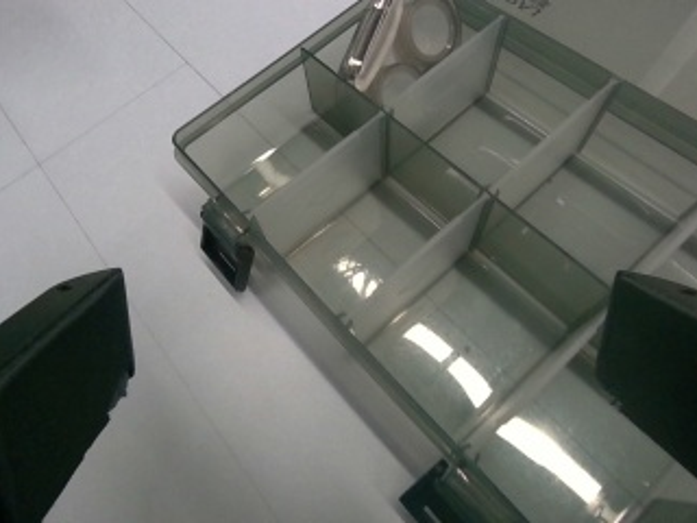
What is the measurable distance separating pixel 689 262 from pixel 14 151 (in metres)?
0.307

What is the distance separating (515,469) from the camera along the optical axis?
15.8 centimetres

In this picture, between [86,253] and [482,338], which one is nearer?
[482,338]

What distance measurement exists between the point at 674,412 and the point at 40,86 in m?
0.304

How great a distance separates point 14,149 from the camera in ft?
0.761

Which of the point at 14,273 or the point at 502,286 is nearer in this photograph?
the point at 502,286

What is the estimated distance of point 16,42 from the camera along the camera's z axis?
264mm

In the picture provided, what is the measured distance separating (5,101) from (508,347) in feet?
0.925

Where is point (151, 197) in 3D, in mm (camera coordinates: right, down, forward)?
(-91, -30, 214)

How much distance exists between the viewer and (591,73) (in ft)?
0.567

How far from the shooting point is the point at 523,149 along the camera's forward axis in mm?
207

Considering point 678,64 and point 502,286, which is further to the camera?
point 678,64

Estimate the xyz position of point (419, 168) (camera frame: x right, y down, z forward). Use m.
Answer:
(0.026, -0.035, 0.179)

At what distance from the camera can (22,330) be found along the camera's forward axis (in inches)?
2.51

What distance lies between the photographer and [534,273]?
0.169 m

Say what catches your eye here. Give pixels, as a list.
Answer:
- latch (225, 256)

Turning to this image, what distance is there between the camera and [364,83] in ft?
0.618

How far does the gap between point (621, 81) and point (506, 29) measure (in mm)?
49
